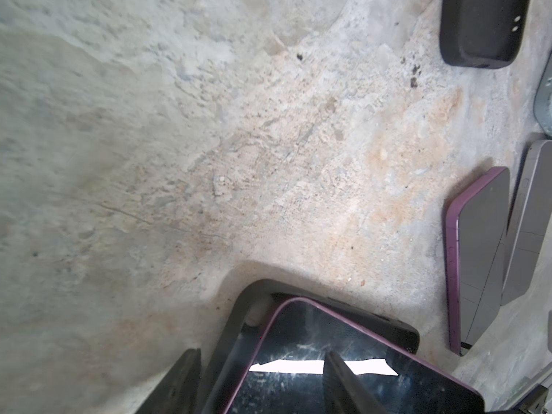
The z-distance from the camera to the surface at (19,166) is 0.064 metres.
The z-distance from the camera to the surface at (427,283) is 0.183 metres.
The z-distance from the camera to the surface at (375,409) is 0.062 metres.
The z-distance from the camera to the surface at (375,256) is 0.148 metres.
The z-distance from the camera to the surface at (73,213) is 0.072 metres.
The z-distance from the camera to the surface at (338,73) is 0.115 metres.
